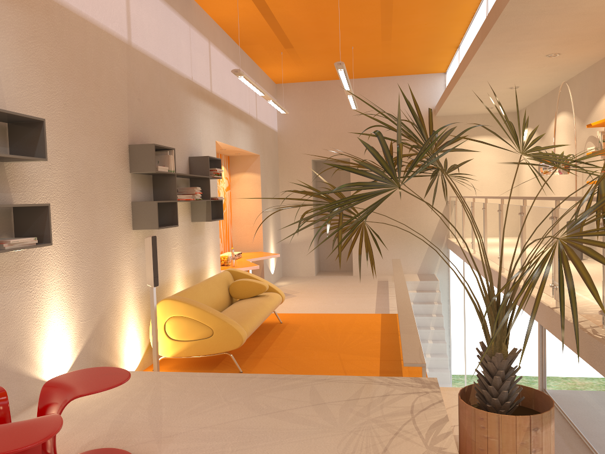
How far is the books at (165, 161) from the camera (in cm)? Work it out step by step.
Edge pixels: (165, 149), (165, 171)
Real size ≈ 21.8 cm
Size in pixels = 171 - 149 = 22 px
Focal length ≈ 520 px
Distance = focal length × real size / size in pixels = 520 × 21.8 / 22 = 515.3 cm
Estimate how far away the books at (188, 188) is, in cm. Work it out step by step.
Edge pixels: (177, 189), (200, 188)
Real size ≈ 25.6 cm
Size in pixels = √((200 - 177)² + (189 - 188)²) = 23 px
Distance = focal length × real size / size in pixels = 520 × 25.6 / 23 = 578.8 cm
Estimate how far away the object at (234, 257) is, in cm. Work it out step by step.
Edge pixels: (232, 247), (233, 266)
Real size ≈ 28.3 cm
Size in pixels = √((233 - 232)² + (266 - 247)²) = 19 px
Distance = focal length × real size / size in pixels = 520 × 28.3 / 19 = 774.5 cm
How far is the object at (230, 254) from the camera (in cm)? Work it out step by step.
Edge pixels: (220, 255), (241, 254)
Real size ≈ 34.8 cm
Size in pixels = √((241 - 220)² + (255 - 254)²) = 21 px
Distance = focal length × real size / size in pixels = 520 × 34.8 / 21 = 861.7 cm
